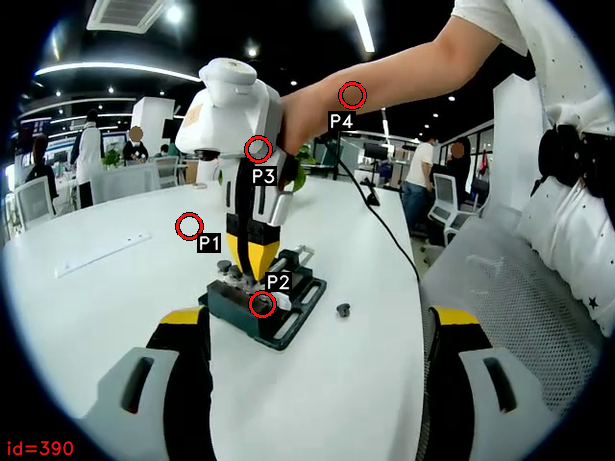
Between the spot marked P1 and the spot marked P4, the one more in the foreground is the spot marked P4.
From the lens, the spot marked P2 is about 0.199 m away.
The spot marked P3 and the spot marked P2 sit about 0.153 m from each other.
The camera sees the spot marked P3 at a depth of 0.154 m.
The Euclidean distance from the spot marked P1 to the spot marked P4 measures 0.506 m.
